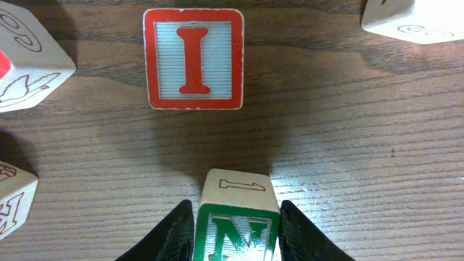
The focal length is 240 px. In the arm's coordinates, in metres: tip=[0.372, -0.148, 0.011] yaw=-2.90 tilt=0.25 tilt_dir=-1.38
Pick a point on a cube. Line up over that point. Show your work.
Cube: at (239, 213)
Where the gripper would land: (231, 213)
Gap right in the picture ≈ 0.003 m
Gap up in the picture ≈ 0.007 m
Picture right, in the arm's axes = (cos(yaw), sin(yaw)) = (cos(-2.90), sin(-2.90)) = (-0.971, -0.239)
Picture up, in the arm's axes = (-sin(yaw), cos(yaw)) = (0.239, -0.971)
Move = gap right · picture right + gap up · picture up = 0.003 · (-0.971, -0.239) + 0.007 · (0.239, -0.971) = (-0.001, -0.008) m
Goal = tip + move = (0.372, -0.148) + (-0.001, -0.008) = (0.371, -0.156) m
Distance to move = √((-0.001)² + (-0.008)²) = 0.008 m
Lined up before the move (within 0.02 m)? 0.008 < 0.02, so yes
